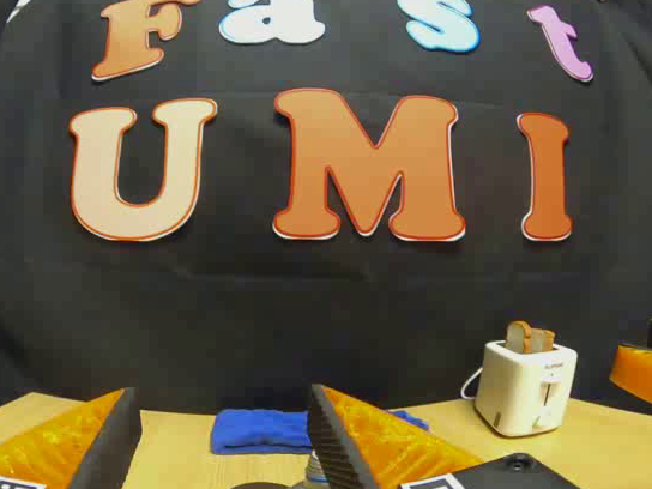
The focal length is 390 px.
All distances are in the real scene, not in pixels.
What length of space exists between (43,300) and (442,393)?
0.79 metres

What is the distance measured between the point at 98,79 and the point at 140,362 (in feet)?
2.14

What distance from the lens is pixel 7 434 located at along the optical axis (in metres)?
0.34

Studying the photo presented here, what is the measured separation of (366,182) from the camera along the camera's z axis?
644 millimetres

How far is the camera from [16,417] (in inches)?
15.66

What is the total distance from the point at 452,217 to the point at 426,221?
59 mm

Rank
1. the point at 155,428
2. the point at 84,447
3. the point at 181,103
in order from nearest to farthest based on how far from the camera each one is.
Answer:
the point at 84,447, the point at 155,428, the point at 181,103

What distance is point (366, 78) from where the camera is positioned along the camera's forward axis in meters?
0.67

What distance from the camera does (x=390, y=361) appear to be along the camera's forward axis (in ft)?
2.18

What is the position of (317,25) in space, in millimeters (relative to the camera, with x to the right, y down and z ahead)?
(14, -513, 686)

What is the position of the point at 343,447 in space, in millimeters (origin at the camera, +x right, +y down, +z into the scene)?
(10, 69, 102)

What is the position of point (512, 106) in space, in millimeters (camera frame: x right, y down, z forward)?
(449, -336, 750)

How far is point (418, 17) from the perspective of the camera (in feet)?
2.35

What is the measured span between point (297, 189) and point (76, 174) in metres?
0.40

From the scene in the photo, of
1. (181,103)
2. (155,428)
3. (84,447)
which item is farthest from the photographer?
(181,103)

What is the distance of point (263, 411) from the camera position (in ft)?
1.90

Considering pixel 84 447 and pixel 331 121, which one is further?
pixel 331 121

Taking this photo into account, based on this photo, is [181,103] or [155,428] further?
[181,103]

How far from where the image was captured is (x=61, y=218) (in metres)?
0.55

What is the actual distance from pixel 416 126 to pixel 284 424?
2.012 ft

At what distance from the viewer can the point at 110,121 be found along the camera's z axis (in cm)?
59.9

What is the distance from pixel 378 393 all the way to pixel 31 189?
78.3 cm
